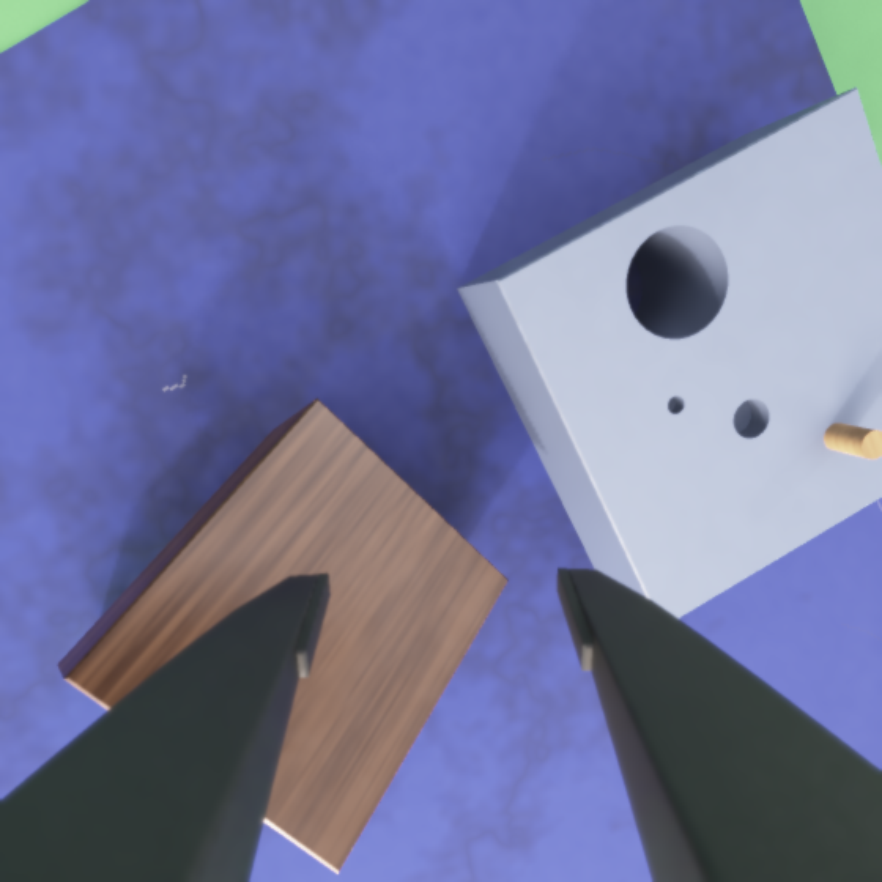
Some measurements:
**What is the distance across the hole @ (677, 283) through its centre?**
25 millimeters

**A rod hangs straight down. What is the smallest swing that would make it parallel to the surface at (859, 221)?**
90 deg

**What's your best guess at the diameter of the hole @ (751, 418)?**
10 millimeters

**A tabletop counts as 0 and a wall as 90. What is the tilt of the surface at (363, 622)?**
30 deg

